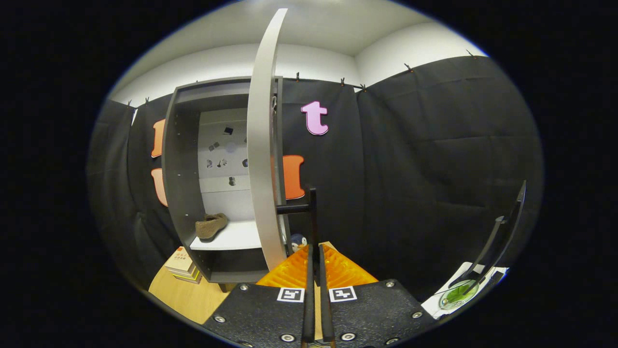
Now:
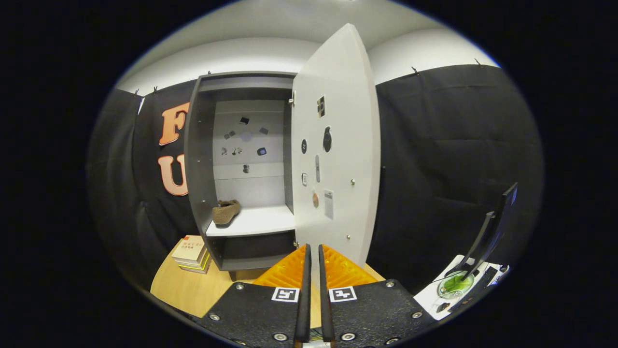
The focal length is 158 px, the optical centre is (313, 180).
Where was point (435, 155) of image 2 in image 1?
[435, 154]
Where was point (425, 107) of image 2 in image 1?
[421, 105]
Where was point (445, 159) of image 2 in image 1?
[445, 157]
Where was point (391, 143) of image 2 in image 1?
[390, 144]
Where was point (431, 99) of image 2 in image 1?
[427, 97]
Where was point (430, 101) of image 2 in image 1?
[426, 99]
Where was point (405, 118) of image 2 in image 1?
[402, 118]
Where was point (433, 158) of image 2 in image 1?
[434, 157]
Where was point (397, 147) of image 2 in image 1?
[396, 148]
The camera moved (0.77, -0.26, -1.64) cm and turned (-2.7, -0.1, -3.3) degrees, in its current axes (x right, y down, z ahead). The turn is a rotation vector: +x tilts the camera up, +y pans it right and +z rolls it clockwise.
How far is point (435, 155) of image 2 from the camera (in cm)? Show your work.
Match in image 1: (435, 154)
Lens distortion: too large to triangulate
Depth by eye ≈ 72.2 cm
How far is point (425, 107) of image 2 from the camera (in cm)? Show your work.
Match in image 1: (421, 105)
Lens distortion: too large to triangulate
Depth by eye ≈ 70.8 cm
